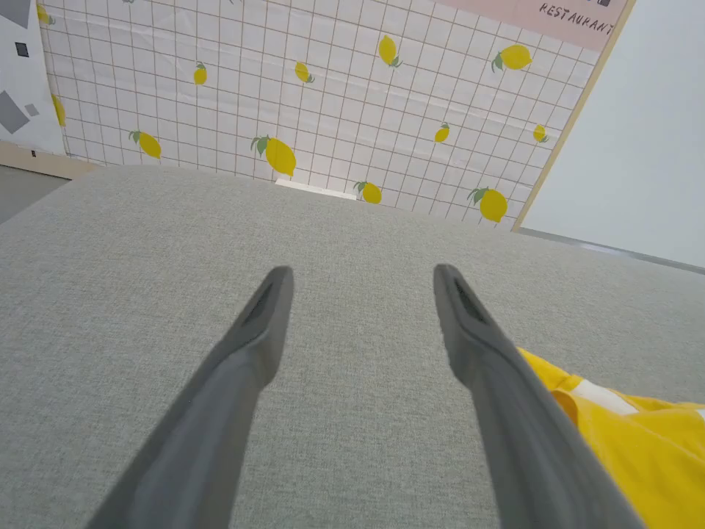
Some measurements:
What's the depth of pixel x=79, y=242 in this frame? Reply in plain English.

About 289 mm from the camera.

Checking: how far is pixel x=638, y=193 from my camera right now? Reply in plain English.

The depth is 1147 mm.

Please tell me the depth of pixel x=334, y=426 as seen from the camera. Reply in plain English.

Roughly 205 mm from the viewpoint.

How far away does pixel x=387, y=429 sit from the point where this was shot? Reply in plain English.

Close to 209 mm.

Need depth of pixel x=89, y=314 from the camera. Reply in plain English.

Roughly 232 mm from the viewpoint.

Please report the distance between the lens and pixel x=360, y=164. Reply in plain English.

Maybe 918 mm.

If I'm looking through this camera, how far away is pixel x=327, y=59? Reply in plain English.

The camera is 777 mm from pixel x=327, y=59.

